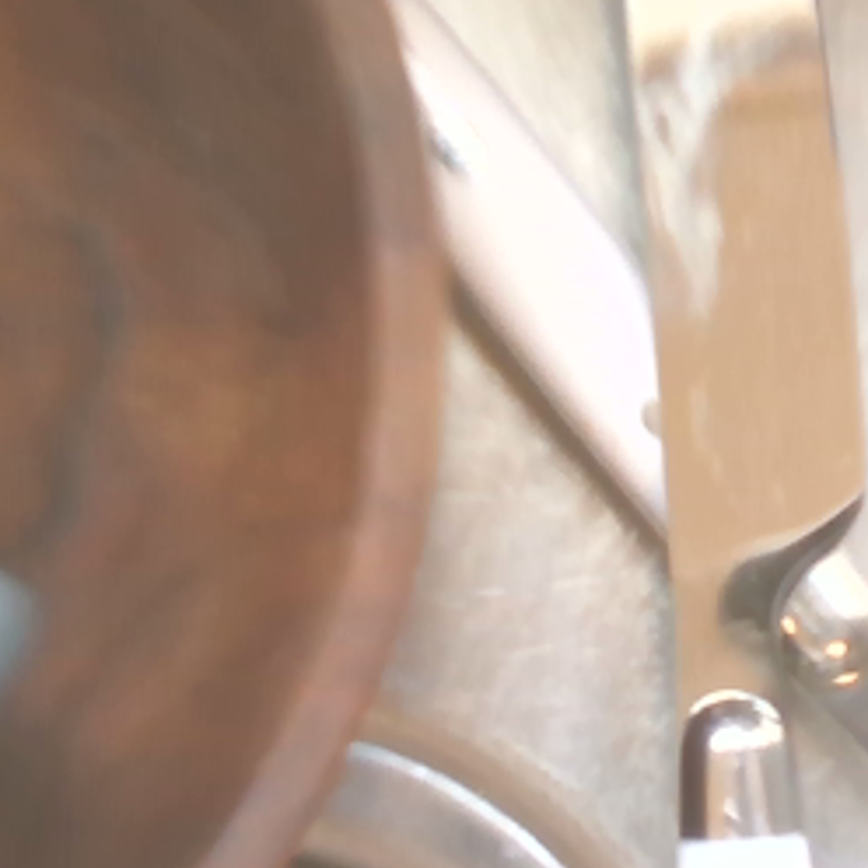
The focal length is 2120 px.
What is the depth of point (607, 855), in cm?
23.3
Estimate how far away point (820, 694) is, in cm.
23.0
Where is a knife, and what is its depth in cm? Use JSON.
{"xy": [747, 271], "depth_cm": 23.1}
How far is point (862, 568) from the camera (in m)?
0.234
